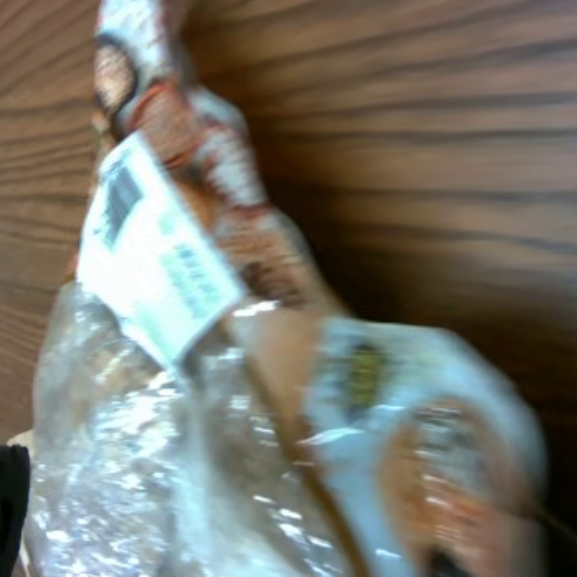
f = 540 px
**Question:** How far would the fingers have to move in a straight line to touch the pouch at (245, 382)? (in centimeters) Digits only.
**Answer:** 1.9

